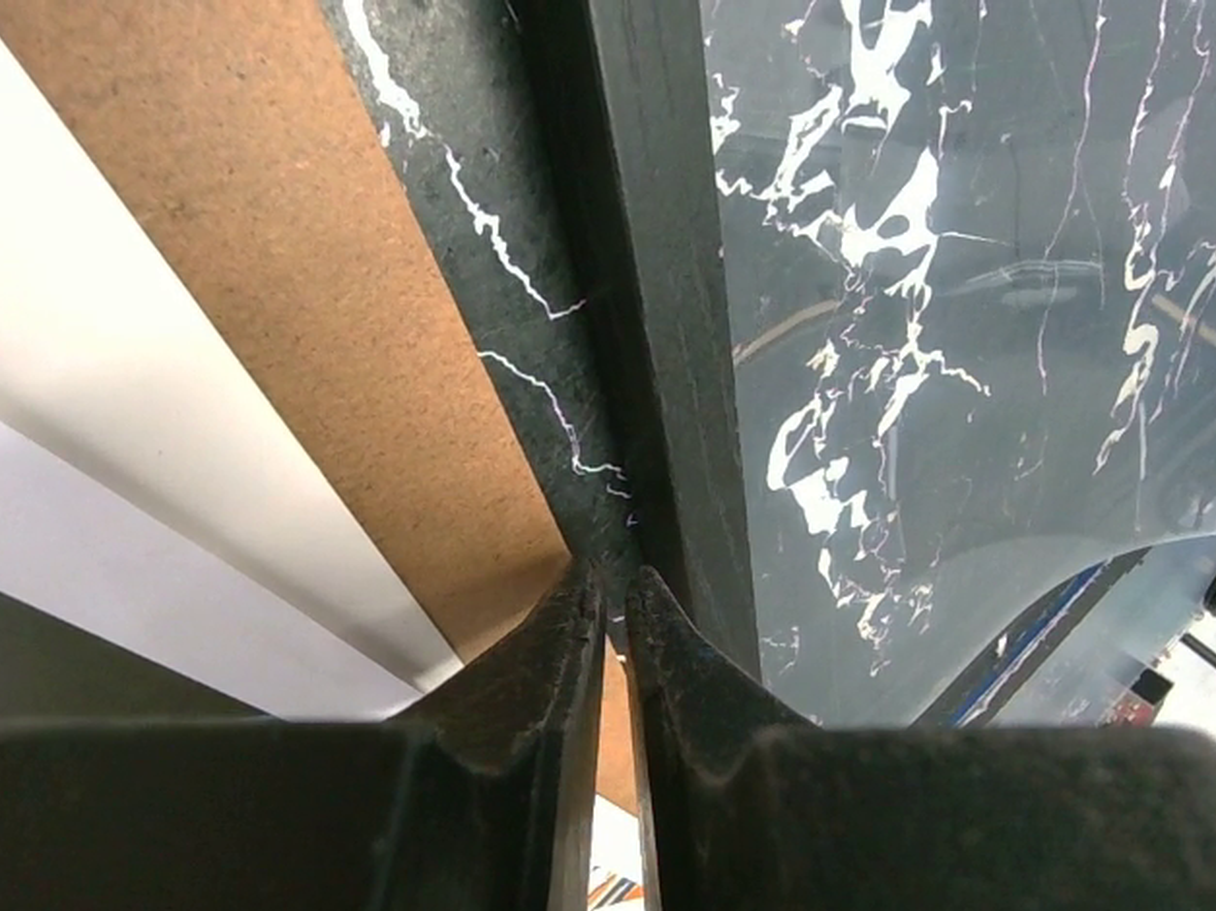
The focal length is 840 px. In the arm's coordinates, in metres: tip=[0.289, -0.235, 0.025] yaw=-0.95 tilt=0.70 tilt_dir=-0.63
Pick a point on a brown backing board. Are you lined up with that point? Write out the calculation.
Brown backing board: at (303, 291)
Where the gripper would land if lowered straight down: (585, 549)
Offset right in the picture ≈ -0.039 m
Offset up in the picture ≈ 0.065 m
Picture right, in the arm's axes = (cos(yaw), sin(yaw)) = (cos(-0.95), sin(-0.95)) = (0.582, -0.813)
Picture up, in the arm's axes = (-sin(yaw), cos(yaw)) = (0.813, 0.582)
Move = offset right × picture right + offset up × picture up = -0.039 × (0.582, -0.813) + 0.065 × (0.813, 0.582) = (0.030, 0.070) m
New position = tip + move = (0.289, -0.235) + (0.030, 0.070) = (0.319, -0.165) m
Distance to move = √(0.030² + 0.070²) = 0.076 m
Lined up (within 0.02 m)? 0.076 ≥ 0.02, so no
